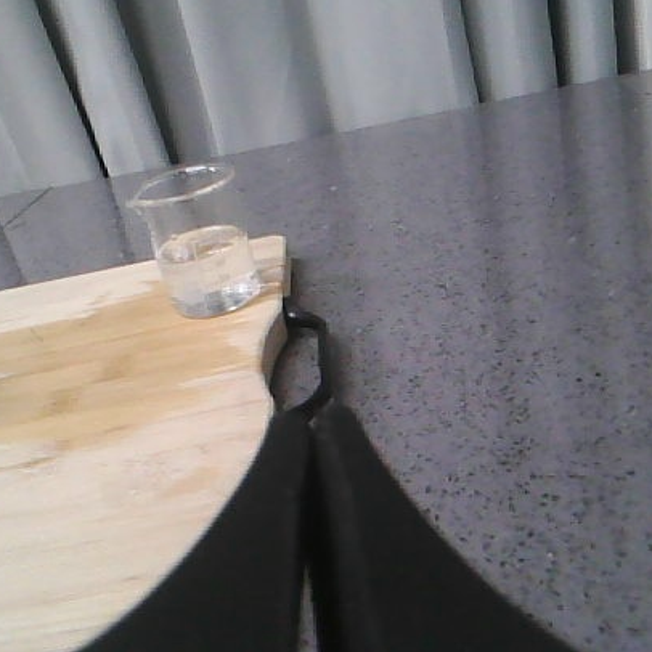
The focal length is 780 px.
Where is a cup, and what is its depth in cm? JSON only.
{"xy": [190, 204], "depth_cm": 34.9}
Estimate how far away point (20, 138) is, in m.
0.758
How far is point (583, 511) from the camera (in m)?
0.228
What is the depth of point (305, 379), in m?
0.329
